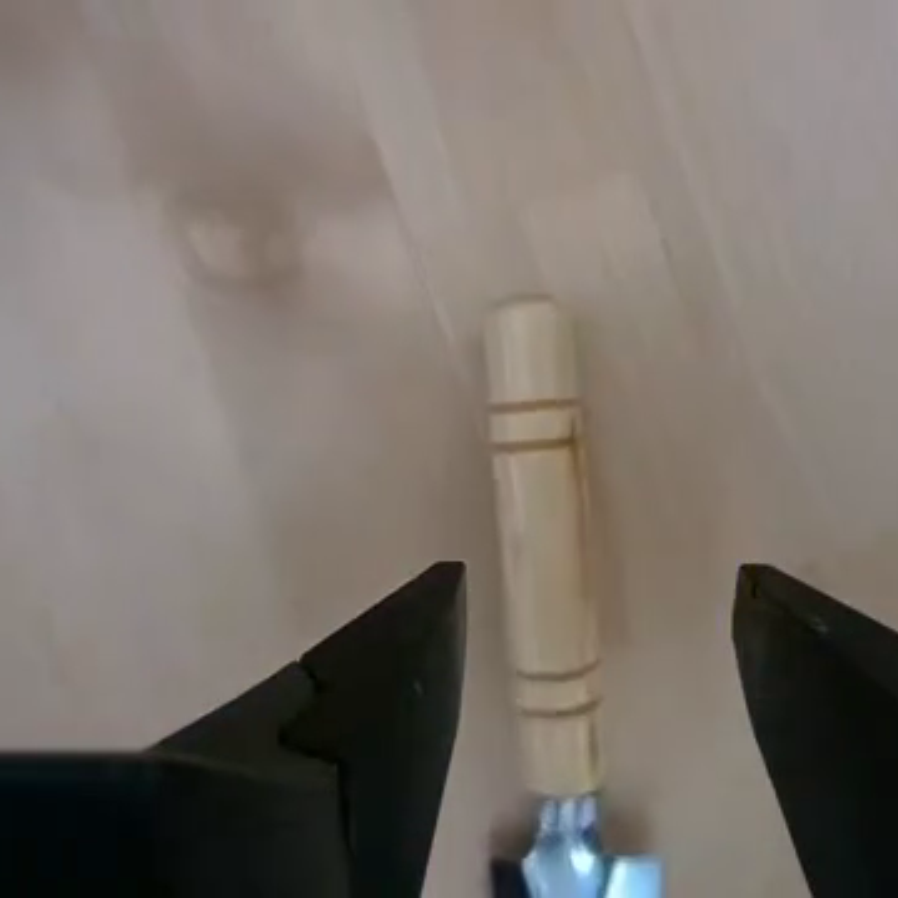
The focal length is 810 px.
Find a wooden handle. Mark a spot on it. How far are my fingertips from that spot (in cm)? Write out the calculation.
Where the fingertips would meet: pixel (598, 597), depth ~ 11.0 cm
Wooden handle: pixel (535, 420), depth ~ 15.4 cm
Forward = object depth - fingertip depth = 15.4 - 11.0 = 4.4 cm
Right of the fingertips ~ -0.8 cm
Down from the fingertips ~ -2.6 cm
Straight-line distance = sqrt(forward**2 + right**2 + down**2) = sqrt(4.4**2 + (-0.8)**2 + (-2.6)**2) = 5.2 cm
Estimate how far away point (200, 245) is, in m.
0.163
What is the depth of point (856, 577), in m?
0.172
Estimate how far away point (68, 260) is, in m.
0.162
